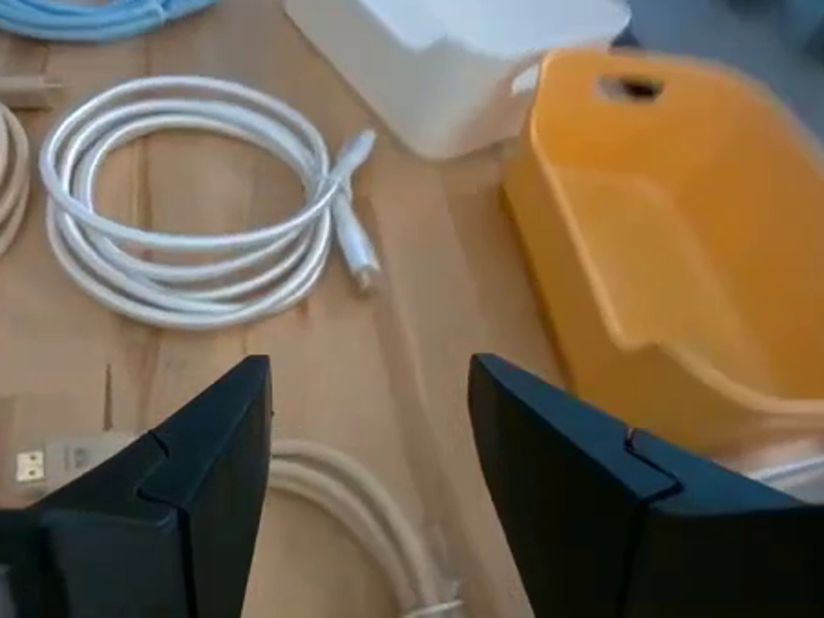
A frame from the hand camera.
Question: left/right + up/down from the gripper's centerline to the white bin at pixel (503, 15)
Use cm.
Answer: right 10.6 cm, then up 8.9 cm

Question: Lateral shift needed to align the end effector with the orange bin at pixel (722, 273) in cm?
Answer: right 21.7 cm

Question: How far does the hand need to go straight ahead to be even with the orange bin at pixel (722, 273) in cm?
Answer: approximately 22.6 cm

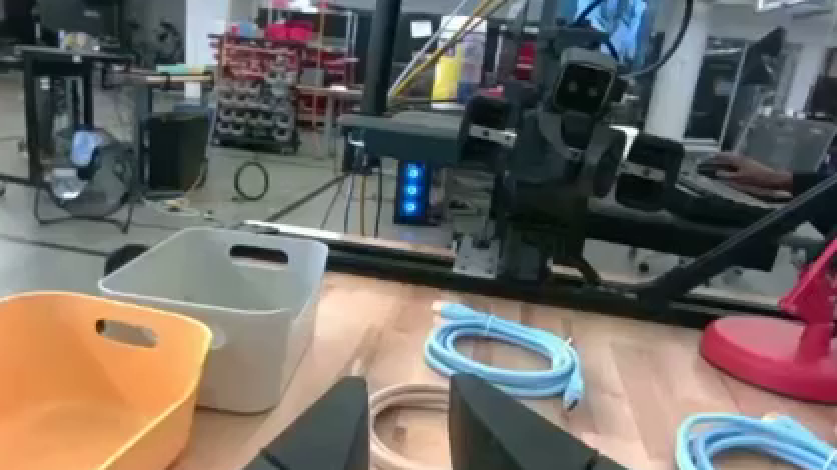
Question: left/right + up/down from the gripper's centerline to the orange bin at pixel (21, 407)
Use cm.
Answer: left 22.6 cm, then down 16.1 cm

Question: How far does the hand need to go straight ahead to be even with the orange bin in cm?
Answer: approximately 27.1 cm

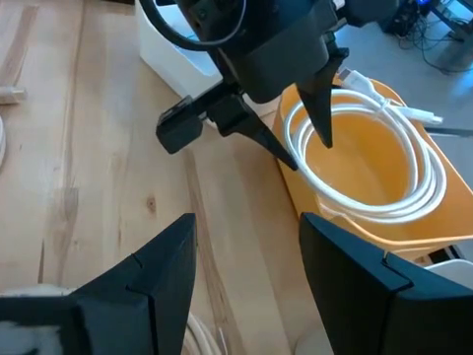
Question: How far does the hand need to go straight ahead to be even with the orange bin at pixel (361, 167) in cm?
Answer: approximately 26.6 cm

